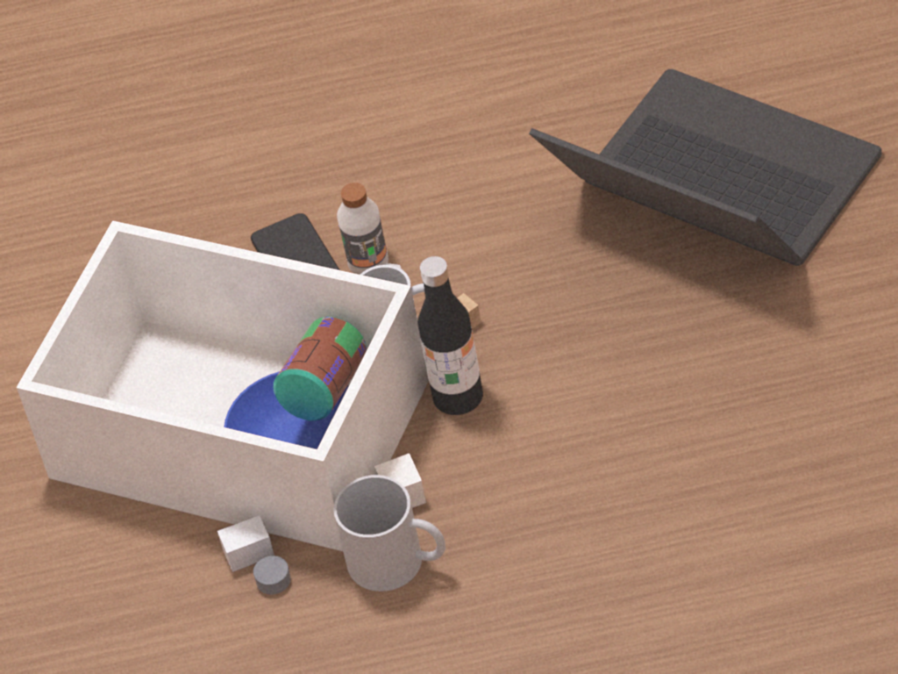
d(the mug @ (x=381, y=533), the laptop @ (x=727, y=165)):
0.7 m
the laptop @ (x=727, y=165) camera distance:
4.0 m
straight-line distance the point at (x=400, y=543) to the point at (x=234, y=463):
0.2 m
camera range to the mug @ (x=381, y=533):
3.6 m
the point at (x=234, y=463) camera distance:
3.7 m
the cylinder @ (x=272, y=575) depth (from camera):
3.7 m
